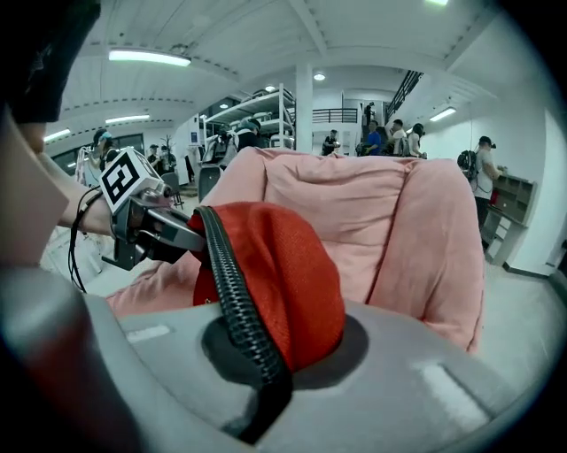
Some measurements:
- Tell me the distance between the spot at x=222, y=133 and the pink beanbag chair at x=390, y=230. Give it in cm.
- 145.4 centimetres
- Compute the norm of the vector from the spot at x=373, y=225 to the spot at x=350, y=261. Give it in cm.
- 9.3 centimetres
